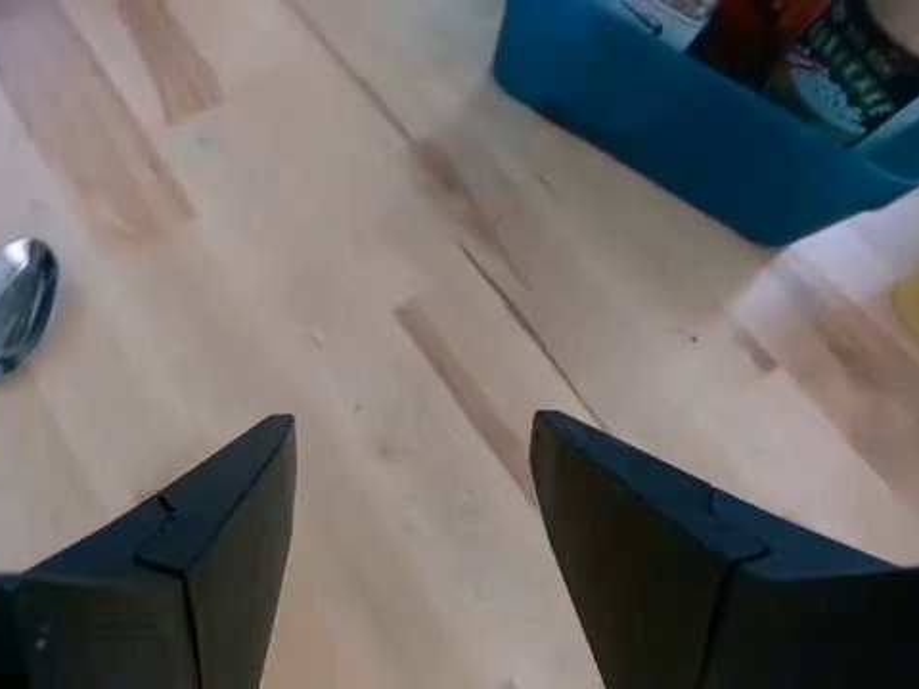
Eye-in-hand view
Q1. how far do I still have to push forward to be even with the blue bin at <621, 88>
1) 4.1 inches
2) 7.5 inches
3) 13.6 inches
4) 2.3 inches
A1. 2) 7.5 inches

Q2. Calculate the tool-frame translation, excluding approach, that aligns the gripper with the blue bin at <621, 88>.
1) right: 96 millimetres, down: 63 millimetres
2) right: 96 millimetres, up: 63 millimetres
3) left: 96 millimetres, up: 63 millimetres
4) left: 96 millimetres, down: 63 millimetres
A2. 2) right: 96 millimetres, up: 63 millimetres

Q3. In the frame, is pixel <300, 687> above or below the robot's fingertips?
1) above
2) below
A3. 2) below

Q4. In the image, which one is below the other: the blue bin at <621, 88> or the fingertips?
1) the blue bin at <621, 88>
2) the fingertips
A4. 2) the fingertips

